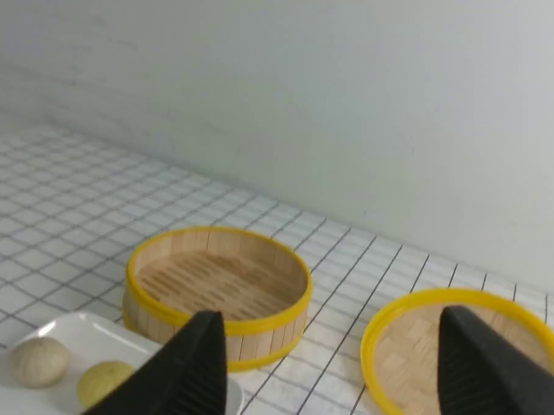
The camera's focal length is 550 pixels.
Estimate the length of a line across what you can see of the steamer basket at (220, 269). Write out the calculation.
True size ≈ 22.5 cm
Edges: (131, 257), (304, 325)
Apparent size = sqrt((304 - 131)^2 + (325 - 257)^2) = 186 px
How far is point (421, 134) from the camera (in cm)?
89.6
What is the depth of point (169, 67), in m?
1.06
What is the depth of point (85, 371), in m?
0.56
